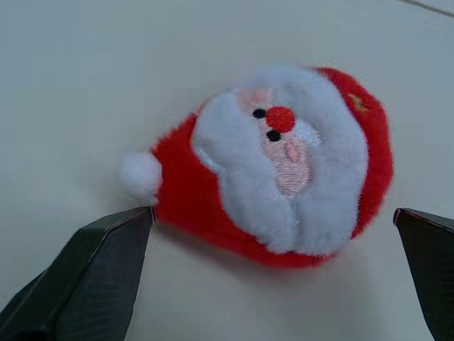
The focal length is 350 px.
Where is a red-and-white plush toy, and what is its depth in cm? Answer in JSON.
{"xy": [276, 173], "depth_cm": 10.4}
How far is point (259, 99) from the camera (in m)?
0.116
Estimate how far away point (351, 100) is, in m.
0.118
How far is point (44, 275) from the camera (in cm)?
6.1
